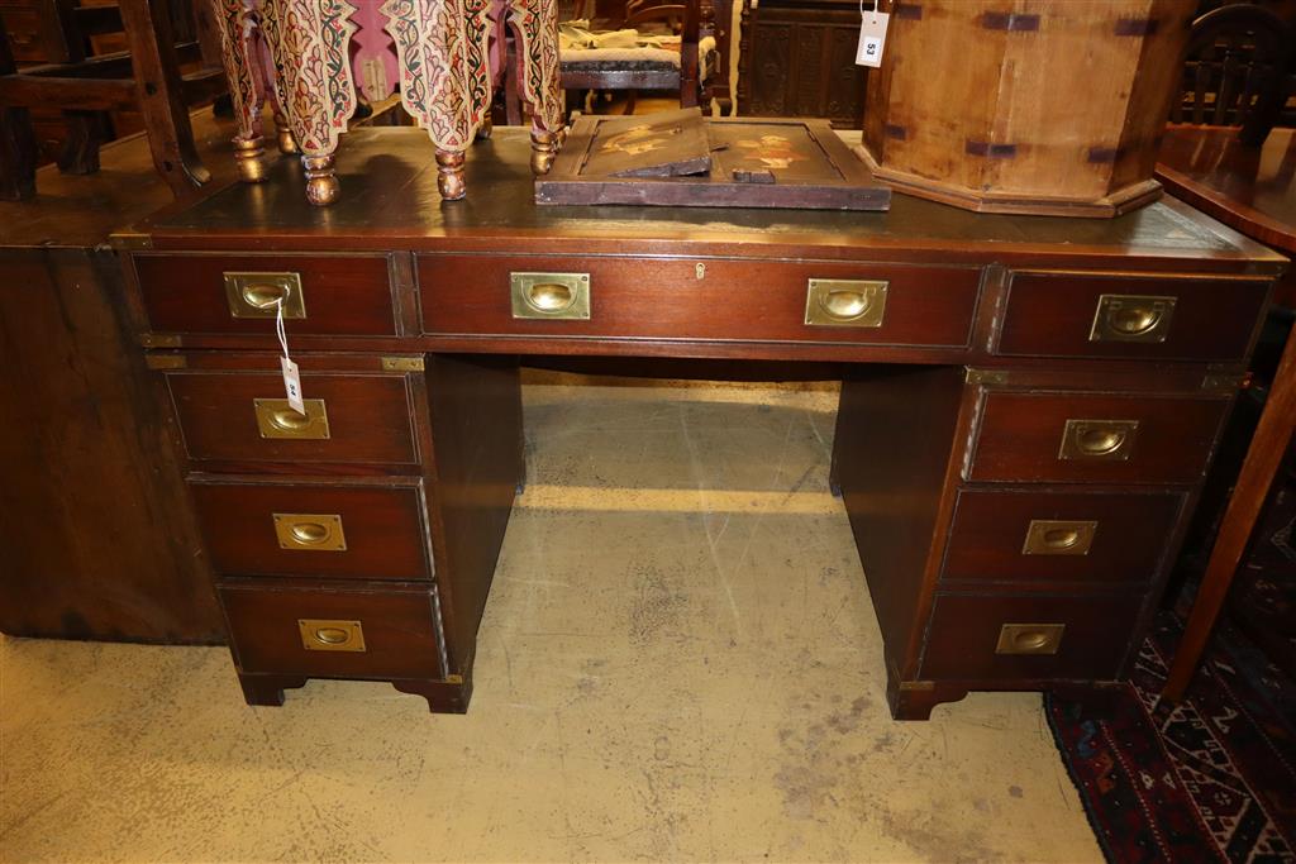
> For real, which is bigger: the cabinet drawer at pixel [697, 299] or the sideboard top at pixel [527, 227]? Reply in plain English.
In reality, between the cabinet drawer at pixel [697, 299] and the sideboard top at pixel [527, 227], the bigger object is the sideboard top.
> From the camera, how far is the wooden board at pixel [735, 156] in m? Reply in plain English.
The depth of the wooden board at pixel [735, 156] is 1.63 m.
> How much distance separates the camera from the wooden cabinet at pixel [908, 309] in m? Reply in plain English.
The distance between the camera and the wooden cabinet at pixel [908, 309] comes out to 1.45 m.
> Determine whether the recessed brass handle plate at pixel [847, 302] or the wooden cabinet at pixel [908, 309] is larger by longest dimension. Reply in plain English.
For the recessed brass handle plate at pixel [847, 302] versus the wooden cabinet at pixel [908, 309], the larger object is the wooden cabinet.
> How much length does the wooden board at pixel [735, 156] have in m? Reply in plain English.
The maximum extent of the wooden board at pixel [735, 156] is roughly 0.47 m.
